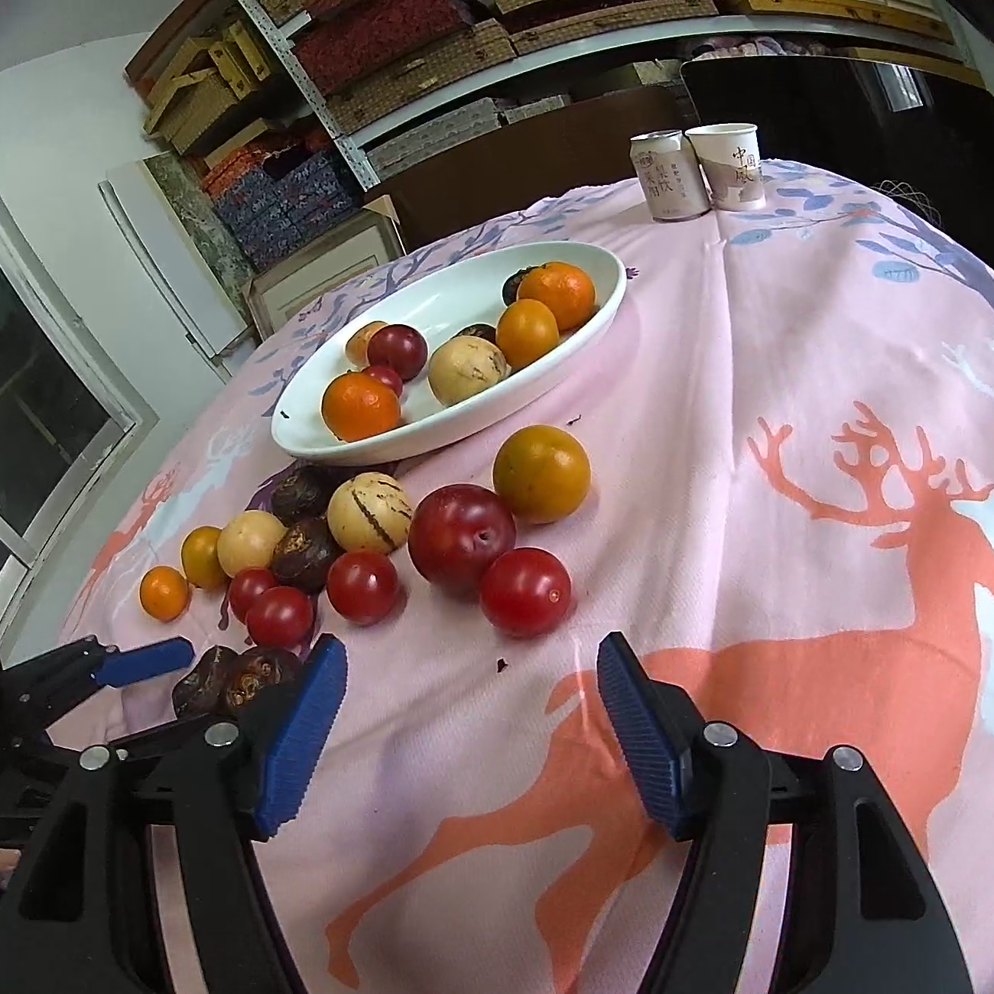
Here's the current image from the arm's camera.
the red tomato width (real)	2.9cm
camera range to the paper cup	28.6cm
